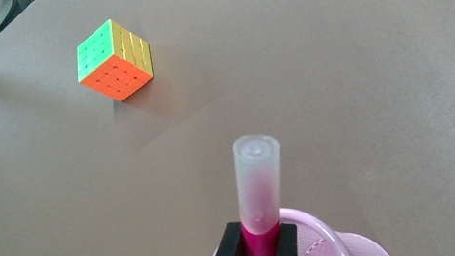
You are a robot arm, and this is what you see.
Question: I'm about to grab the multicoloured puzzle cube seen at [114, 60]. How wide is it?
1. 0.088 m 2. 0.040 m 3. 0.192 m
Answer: 1

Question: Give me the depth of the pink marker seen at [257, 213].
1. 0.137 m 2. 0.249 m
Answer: 1

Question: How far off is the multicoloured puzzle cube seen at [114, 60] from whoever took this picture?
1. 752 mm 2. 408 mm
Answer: 2

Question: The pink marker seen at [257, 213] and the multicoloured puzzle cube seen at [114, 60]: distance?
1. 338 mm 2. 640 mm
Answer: 1

